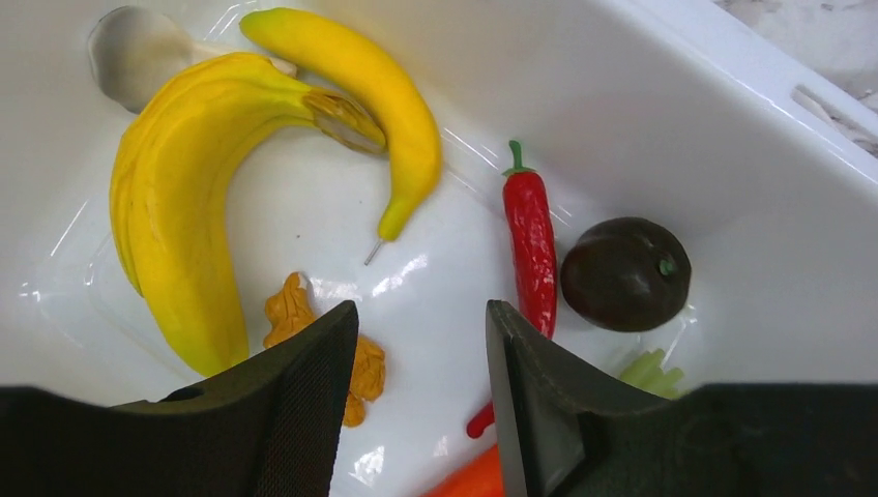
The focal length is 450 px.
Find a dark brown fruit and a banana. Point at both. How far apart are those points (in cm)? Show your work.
Dark brown fruit: at (626, 268), depth ~ 22.1 cm
Banana: at (230, 100), depth ~ 22.3 cm
Offset in the image plane ~ 21.4 cm
Depth offset = 22.3 - 22.1 = 0.2 cm
Straight-line distance = sqrt(offset in the image plane**2 + depth offset**2) = sqrt(21.4**2 + 0.2**2) = 21.4 cm
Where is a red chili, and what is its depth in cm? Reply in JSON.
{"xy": [525, 201], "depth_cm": 25.5}
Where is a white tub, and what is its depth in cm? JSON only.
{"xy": [638, 90], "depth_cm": 16.7}
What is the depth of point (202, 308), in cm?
21.8
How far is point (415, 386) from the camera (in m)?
0.274
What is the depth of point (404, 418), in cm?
27.3
